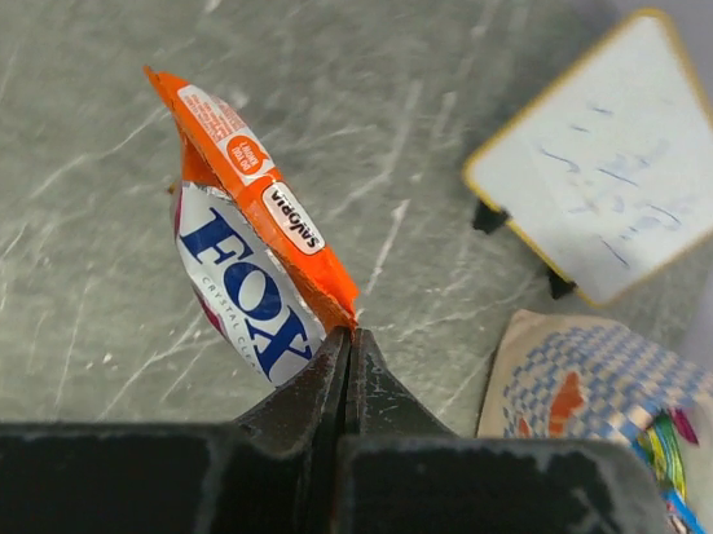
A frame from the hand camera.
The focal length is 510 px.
I want to know how far the orange-and-blue packet at pixel x=252, y=260 is from pixel x=435, y=132. I need it in inches. No need to be exact. Answer in JSON.
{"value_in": 15}
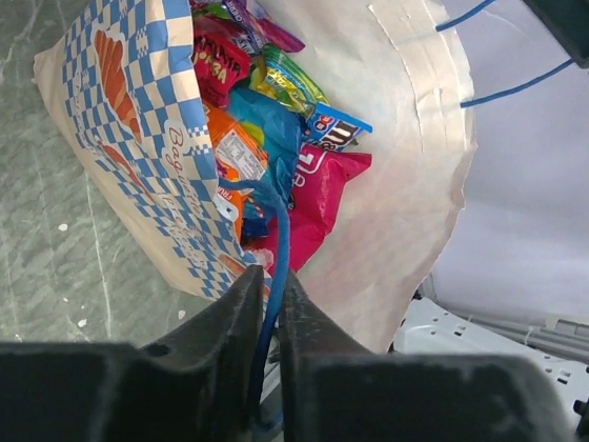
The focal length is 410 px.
I want to know how far the paper bag at pixel x=130, y=83 is from the blue packet at pixel x=272, y=125. I need it in inches. No need to be exact. Answer in JSON.
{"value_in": 8}
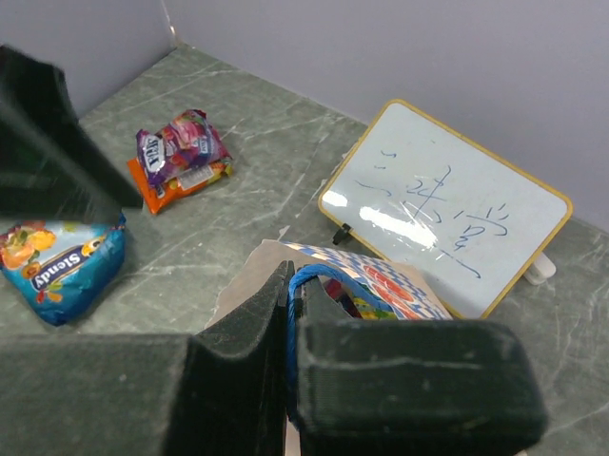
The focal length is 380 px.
I want to know how far pixel x=55, y=243 is from the purple-orange packet at pixel x=182, y=158. I need it in inches. No need to be exact. Answer in JSON.
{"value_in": 9}
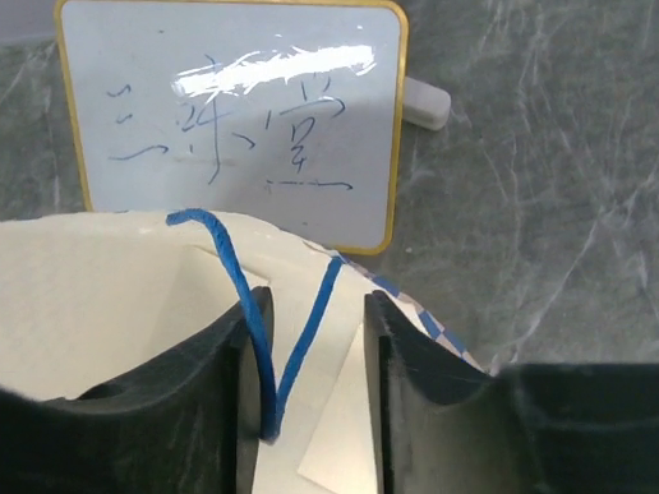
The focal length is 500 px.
I want to know how far pixel x=571, y=59 is from pixel x=328, y=373. I need it in inches. No need to be exact. Answer in JSON.
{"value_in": 15}
